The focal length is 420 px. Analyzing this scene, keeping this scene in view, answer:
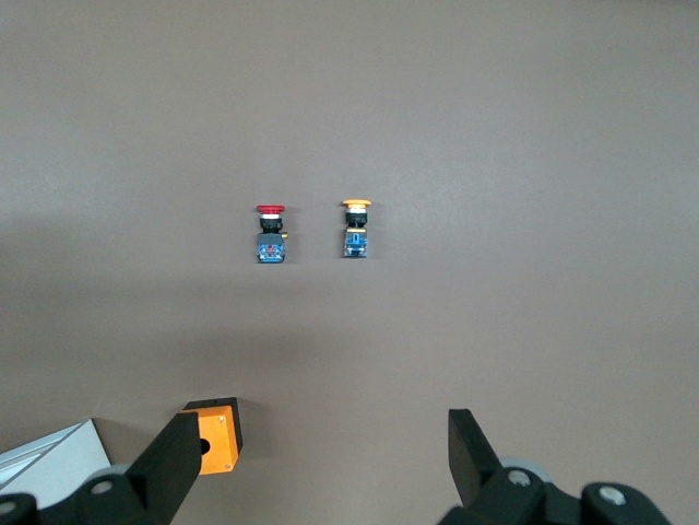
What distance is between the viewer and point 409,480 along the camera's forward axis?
628 mm

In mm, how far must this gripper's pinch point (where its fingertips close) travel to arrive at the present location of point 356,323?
442

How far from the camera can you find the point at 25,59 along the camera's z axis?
0.564 m

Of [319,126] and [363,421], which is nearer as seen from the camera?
[319,126]

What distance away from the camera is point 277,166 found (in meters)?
0.583

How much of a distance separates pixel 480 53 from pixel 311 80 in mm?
233

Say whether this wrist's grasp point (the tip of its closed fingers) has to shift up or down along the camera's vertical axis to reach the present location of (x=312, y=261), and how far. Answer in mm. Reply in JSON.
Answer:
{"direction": "up", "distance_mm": 63}

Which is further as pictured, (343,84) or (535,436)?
(535,436)

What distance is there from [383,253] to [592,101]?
1.180 ft

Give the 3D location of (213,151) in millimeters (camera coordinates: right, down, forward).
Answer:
(-191, -155, 579)

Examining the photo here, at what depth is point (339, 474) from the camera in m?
0.625

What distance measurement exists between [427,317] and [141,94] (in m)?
0.502

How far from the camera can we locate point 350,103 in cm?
57.8

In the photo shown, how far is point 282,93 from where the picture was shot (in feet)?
1.885

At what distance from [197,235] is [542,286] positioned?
49.5 centimetres

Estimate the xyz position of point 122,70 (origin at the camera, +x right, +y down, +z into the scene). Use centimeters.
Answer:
(-31.1, -26.2, 56.7)

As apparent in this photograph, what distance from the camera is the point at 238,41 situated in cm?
56.7

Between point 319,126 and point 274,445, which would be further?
point 274,445

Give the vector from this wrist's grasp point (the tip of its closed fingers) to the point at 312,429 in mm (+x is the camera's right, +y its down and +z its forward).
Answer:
(-47, 182, 454)

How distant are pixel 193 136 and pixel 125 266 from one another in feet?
0.676

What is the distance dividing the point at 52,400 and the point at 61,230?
0.246 metres

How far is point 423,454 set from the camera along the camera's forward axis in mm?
625

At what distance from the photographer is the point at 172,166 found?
580 millimetres

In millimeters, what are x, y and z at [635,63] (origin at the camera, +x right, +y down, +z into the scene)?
(393, -278, 581)

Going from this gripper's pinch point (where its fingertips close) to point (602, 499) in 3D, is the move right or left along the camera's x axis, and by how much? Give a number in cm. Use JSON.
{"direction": "right", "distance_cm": 6.7}
